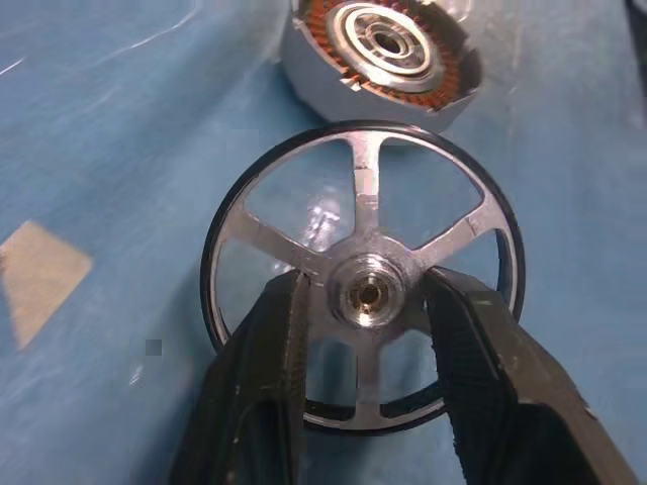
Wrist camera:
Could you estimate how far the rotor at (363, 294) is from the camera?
96mm

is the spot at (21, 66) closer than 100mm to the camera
No

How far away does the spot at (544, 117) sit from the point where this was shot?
279mm

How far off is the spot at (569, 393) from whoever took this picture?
59mm

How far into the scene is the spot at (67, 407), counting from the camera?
111mm

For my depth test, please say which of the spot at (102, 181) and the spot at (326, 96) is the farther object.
The spot at (326, 96)

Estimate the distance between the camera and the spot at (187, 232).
149mm

